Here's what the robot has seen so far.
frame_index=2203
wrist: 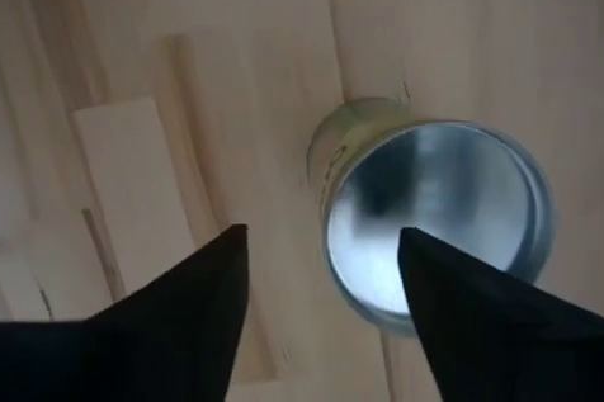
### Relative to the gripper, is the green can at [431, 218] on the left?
no

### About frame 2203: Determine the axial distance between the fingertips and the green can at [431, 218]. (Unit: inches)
0.6

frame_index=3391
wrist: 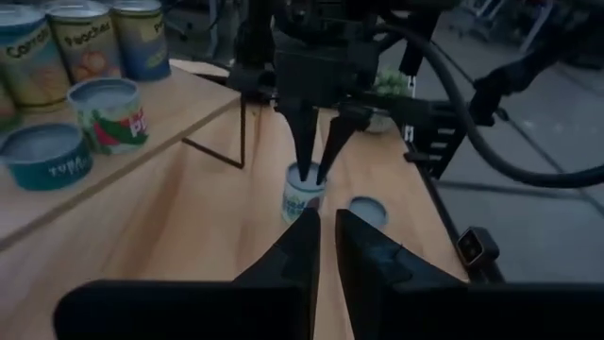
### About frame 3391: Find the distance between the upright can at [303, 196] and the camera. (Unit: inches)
16.8

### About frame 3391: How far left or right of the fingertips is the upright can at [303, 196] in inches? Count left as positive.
0.5

